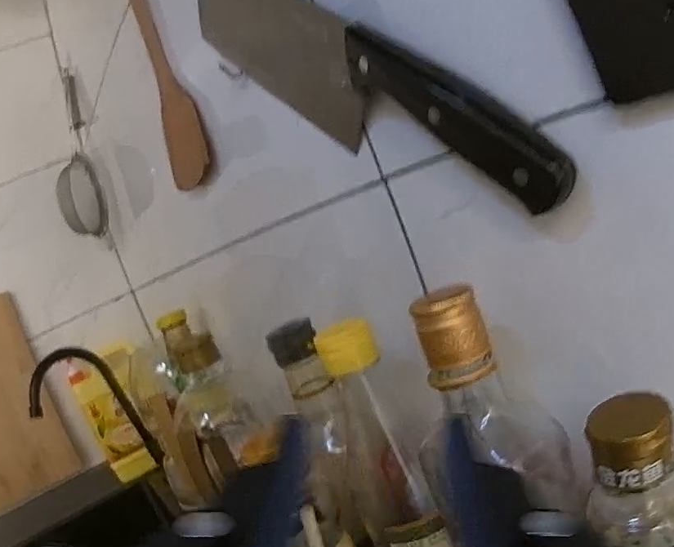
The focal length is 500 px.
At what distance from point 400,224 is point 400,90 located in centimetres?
8.4

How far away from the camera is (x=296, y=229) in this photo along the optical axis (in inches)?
14.21

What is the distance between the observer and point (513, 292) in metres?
0.228

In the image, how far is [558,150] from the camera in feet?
0.573

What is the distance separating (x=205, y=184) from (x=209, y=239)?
0.065 m

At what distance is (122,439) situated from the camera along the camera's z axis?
0.822m

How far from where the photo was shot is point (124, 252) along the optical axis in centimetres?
86.3

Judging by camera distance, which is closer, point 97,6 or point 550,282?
point 550,282

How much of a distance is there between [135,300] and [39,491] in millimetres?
427

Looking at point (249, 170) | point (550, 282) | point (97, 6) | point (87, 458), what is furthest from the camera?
point (87, 458)

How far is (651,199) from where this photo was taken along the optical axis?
0.520ft

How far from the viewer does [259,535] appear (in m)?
0.078

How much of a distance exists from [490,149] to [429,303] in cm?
6.9

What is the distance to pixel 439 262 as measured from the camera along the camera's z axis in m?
0.261

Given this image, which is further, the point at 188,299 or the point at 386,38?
the point at 188,299

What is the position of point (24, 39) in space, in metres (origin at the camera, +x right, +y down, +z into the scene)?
(-0.676, -0.510, 0.843)

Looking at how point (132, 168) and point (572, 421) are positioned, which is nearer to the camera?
point (572, 421)

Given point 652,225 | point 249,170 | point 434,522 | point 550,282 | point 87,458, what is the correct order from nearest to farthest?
point 652,225 < point 550,282 < point 434,522 < point 249,170 < point 87,458

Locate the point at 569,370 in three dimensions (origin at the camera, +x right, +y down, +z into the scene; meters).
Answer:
(0.109, 0.045, 0.215)

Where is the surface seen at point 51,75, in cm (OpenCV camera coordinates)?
(-60.2, -42.1, 87.5)

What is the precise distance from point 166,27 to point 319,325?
0.311 metres

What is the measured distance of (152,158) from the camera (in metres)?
0.560

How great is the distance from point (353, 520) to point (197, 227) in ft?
1.148
